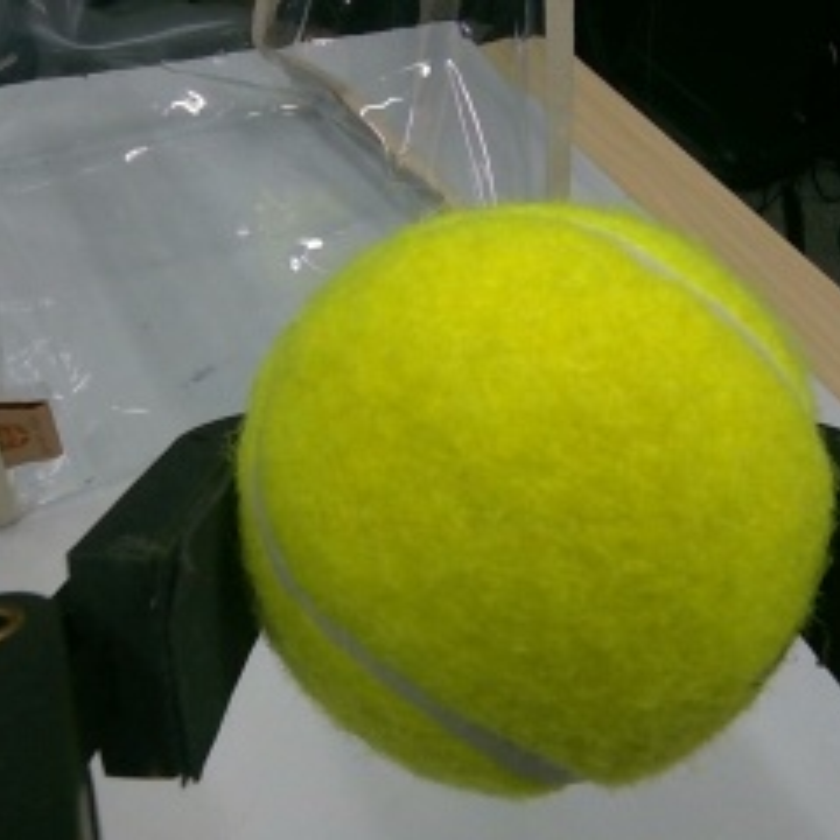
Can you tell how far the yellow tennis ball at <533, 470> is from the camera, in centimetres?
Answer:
6.3 centimetres
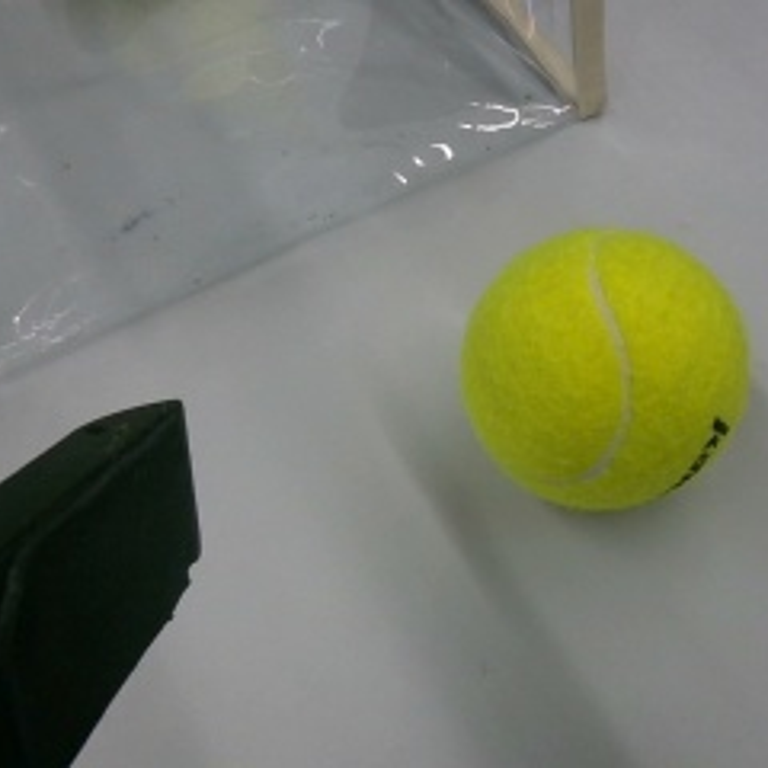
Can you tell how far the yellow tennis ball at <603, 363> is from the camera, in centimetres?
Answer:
13.7 centimetres
